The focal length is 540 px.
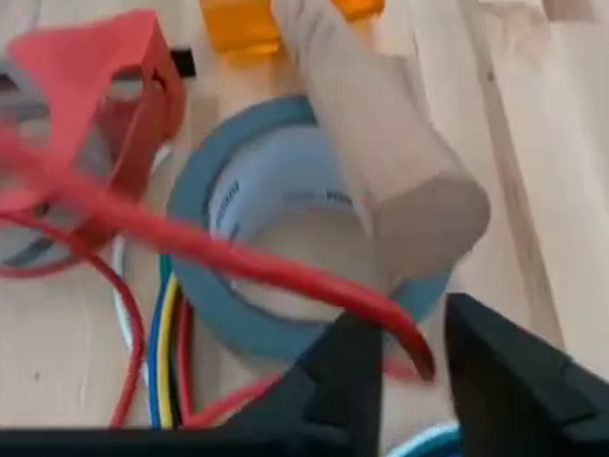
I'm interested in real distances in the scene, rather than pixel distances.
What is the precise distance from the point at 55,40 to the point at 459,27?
22.3 centimetres

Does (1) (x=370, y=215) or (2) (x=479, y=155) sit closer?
(1) (x=370, y=215)

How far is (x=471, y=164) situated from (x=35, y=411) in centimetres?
23.9

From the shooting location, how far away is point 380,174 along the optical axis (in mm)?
116

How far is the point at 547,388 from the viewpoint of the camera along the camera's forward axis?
6.4cm

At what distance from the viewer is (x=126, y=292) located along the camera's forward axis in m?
0.257

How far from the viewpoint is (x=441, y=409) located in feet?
0.771

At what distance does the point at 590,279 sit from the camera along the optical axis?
259 mm

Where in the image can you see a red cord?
(162,226)

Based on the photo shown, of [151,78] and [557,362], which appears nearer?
[557,362]

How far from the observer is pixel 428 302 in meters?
0.180

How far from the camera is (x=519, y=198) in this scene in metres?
0.277

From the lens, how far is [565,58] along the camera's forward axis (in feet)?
1.030

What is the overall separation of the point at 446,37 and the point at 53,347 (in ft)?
0.886

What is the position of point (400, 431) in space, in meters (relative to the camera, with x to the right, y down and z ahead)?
(0.042, 0.089, 0.232)

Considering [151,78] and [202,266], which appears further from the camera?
[151,78]

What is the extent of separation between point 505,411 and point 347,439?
26 millimetres

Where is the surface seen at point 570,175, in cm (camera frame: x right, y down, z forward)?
(14.6, -2.9, 28.2)
